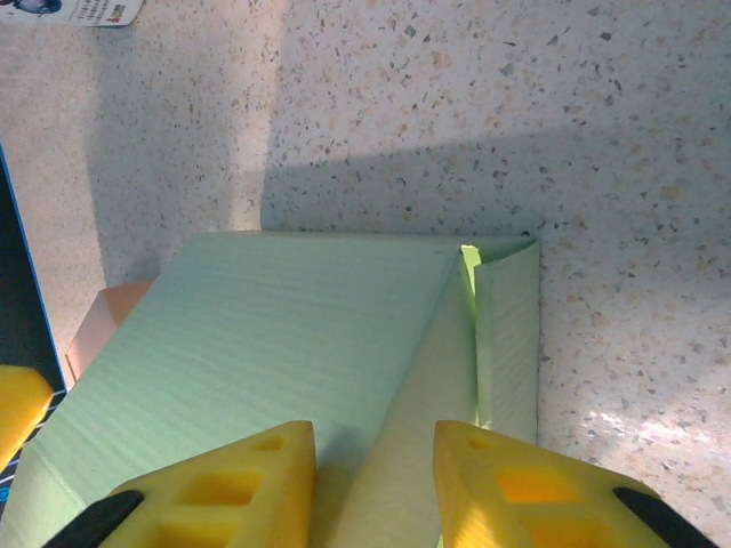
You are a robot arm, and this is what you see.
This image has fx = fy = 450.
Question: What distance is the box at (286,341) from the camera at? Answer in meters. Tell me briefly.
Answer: 0.128 meters.

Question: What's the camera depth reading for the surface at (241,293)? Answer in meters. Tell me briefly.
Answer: Approximately 0.153 meters.

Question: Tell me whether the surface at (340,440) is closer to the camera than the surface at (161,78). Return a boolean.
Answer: true

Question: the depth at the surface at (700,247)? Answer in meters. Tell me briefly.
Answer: It's about 0.115 meters away.

